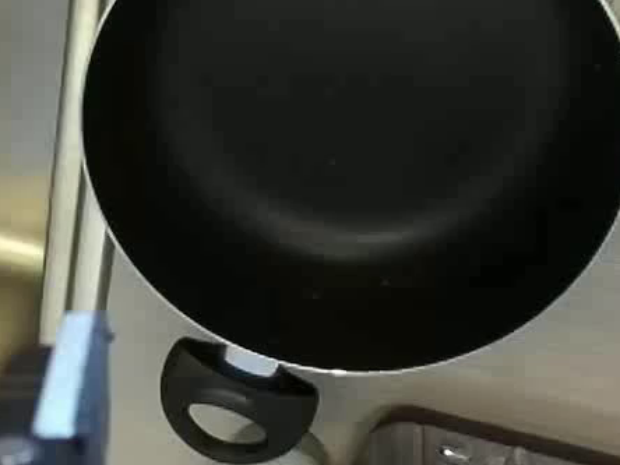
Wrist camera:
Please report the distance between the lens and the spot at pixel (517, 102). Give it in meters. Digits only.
0.551

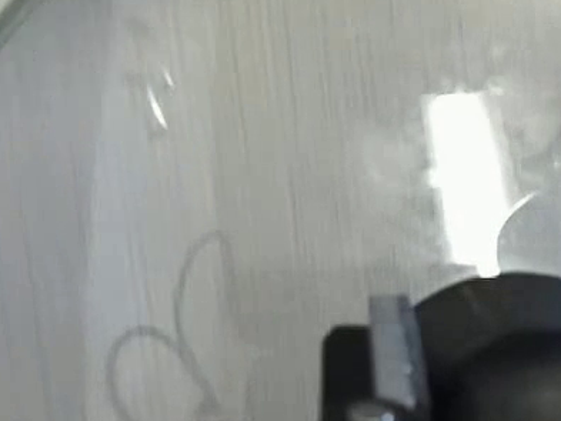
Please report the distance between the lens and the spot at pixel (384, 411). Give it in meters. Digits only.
0.126

